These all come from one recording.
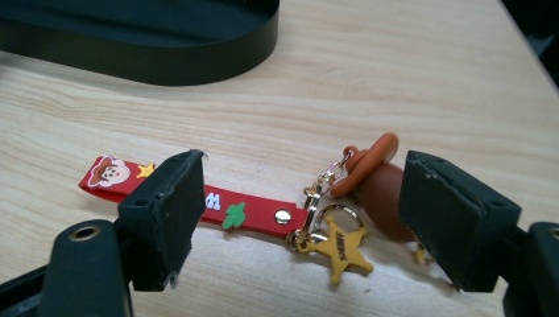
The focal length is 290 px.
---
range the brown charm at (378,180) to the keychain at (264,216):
5 centimeters
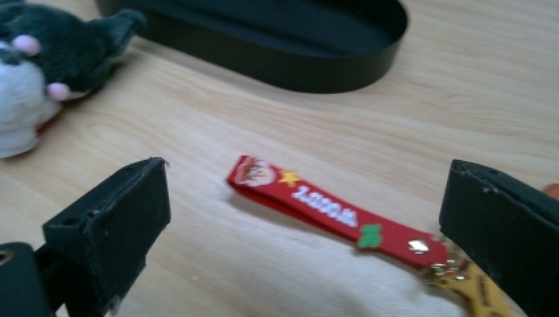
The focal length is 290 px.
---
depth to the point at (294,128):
18 centimeters
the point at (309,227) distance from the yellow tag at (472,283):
7 centimeters
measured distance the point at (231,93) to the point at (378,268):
14 centimeters
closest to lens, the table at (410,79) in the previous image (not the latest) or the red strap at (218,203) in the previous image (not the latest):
the red strap
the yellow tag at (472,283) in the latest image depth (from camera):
12 centimeters
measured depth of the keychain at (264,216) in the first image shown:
13 centimeters
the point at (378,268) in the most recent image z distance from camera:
13 centimeters
